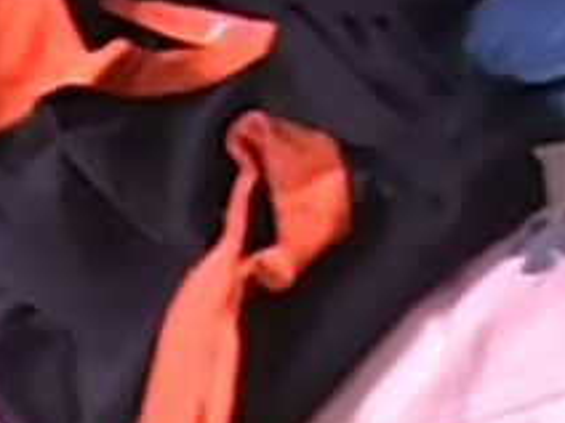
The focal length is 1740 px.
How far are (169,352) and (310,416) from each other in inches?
2.12

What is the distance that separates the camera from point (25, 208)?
0.666 metres

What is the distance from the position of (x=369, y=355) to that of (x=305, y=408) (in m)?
0.030

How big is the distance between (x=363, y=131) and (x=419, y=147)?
0.093 feet

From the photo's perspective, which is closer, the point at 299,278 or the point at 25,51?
the point at 299,278

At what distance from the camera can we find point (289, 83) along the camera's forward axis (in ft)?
2.278

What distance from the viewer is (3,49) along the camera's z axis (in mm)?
712

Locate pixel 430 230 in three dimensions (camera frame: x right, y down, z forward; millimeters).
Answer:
(53, 7, 618)

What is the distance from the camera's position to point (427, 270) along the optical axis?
0.623 metres

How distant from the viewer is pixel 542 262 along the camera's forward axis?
2.021ft

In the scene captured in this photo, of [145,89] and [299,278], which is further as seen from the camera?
[145,89]

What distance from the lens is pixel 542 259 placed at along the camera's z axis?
24.35 inches

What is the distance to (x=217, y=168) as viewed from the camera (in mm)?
652

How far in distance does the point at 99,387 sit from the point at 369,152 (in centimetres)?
12.7

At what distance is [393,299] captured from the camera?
619mm

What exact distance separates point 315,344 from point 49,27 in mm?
194

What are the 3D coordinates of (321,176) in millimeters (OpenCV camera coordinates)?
(14, -12, 628)

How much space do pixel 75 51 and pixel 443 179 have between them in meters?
0.176

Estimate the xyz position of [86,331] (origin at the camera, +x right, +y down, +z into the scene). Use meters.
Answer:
(-0.069, 0.042, 0.629)

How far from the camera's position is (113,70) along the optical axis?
0.699 m
